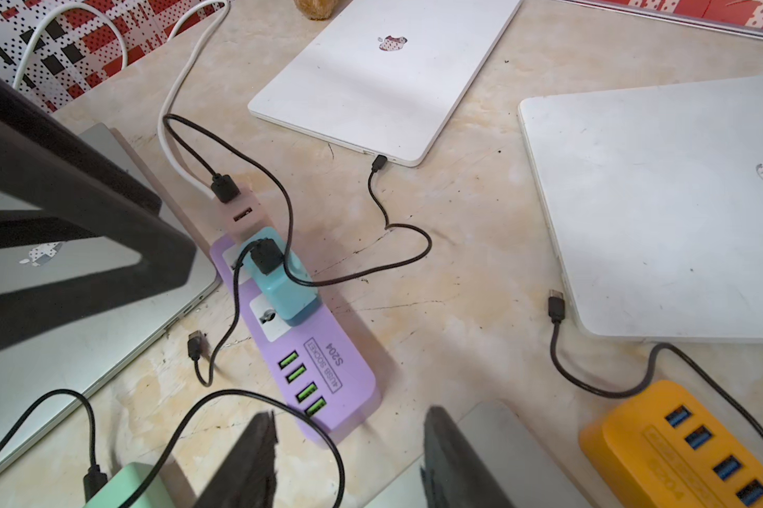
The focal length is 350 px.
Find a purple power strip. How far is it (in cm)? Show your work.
Pixel: (339, 373)
Opposite edges: (270, 369), (337, 322)
Size in the image = sqrt((337 - 270)^2 + (369 - 322)^2) = 82 px
Real size: about 4.8 cm
Distance from the camera = focal length * real size / size in the image = 350 * 4.8 / 82 = 20.5 cm
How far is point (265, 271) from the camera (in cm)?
18.7
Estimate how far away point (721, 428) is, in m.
0.16
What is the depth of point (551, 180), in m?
0.27
